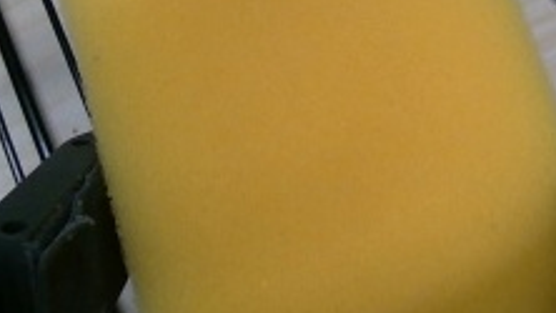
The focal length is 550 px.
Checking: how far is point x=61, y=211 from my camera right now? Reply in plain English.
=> Estimated at 73 mm.
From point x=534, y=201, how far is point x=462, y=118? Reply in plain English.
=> Straight line: 16 mm.
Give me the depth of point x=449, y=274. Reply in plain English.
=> Estimated at 76 mm.
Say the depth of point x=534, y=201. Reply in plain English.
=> It's about 78 mm away.
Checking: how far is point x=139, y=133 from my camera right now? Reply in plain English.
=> It's about 76 mm away.
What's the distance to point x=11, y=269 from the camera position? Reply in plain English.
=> Looks like 66 mm.
